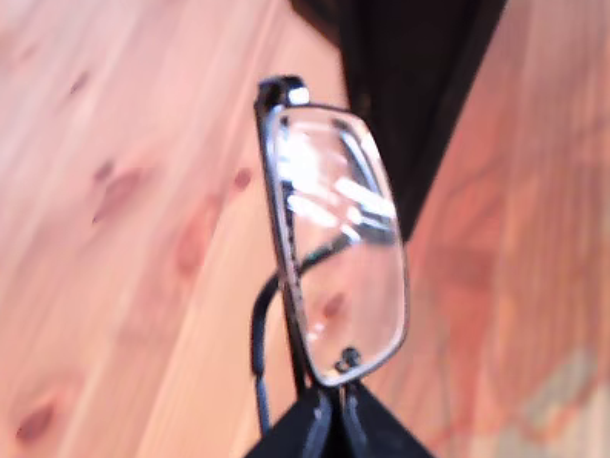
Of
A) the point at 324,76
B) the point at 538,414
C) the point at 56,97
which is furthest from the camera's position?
the point at 56,97

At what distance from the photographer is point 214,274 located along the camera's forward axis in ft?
1.047

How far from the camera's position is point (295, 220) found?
13.0 centimetres

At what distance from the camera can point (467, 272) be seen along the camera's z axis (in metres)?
0.253

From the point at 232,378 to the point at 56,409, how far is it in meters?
0.099

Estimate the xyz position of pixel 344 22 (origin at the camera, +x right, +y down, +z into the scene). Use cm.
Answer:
(0.9, -4.7, 15.9)

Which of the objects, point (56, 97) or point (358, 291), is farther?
point (56, 97)

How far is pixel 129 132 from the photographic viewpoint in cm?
42.0

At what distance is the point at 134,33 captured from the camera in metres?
0.484

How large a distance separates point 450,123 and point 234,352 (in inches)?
6.23

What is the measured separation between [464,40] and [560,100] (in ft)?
0.425

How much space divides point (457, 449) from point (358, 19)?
137 millimetres

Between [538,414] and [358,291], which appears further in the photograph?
[538,414]

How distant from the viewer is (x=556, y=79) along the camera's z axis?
280 mm

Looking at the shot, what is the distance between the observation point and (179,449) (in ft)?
0.905

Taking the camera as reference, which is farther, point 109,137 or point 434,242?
point 109,137

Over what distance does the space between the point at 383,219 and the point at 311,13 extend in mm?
82

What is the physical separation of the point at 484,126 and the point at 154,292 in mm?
170

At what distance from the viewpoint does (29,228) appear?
0.420 m

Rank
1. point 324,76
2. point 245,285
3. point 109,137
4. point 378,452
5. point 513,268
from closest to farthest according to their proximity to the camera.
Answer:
point 378,452
point 513,268
point 245,285
point 324,76
point 109,137

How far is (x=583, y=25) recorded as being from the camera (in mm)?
288

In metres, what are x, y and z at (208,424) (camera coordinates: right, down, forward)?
(-0.038, 0.078, 0.274)

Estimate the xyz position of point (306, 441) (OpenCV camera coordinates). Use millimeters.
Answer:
(0, 32, 103)
